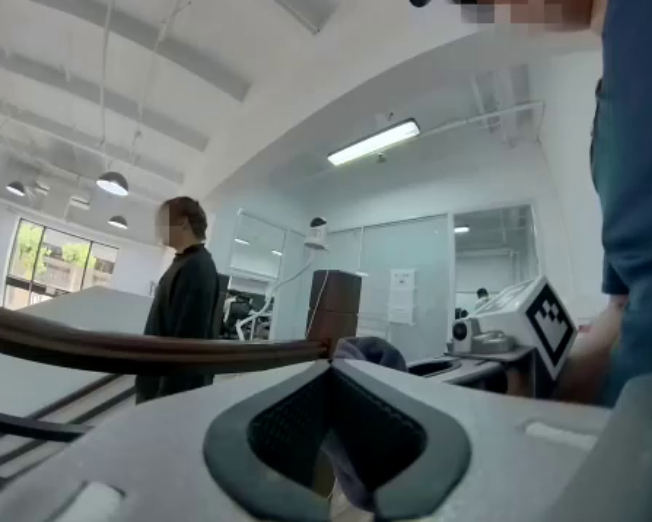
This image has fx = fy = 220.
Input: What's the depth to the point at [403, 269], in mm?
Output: 2633 mm
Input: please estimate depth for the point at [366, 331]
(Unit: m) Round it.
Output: 2.80 m
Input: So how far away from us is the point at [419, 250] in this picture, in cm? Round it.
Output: 254 cm
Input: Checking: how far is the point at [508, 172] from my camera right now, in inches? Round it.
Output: 75 in
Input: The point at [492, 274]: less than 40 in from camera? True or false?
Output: false
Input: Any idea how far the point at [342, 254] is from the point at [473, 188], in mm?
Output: 1981 mm
